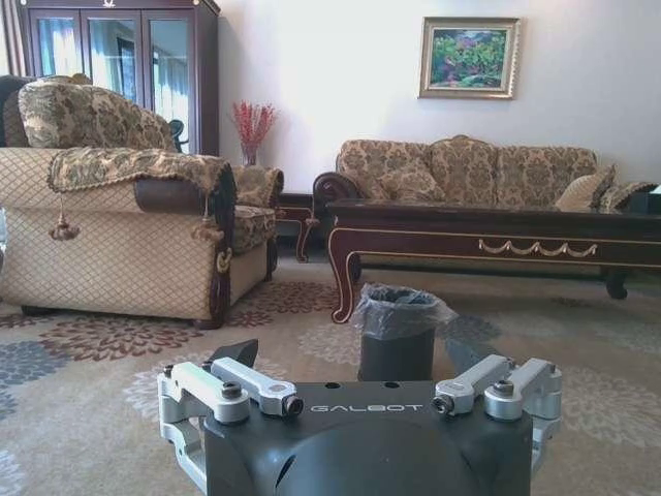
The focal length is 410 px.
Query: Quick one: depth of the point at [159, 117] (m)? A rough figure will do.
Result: 2.22
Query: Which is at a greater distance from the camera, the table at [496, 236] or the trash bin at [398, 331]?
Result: table
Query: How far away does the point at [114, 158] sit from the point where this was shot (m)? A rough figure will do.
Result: 1.35
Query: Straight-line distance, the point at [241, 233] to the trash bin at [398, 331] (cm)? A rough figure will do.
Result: 87
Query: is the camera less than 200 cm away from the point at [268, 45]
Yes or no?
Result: no
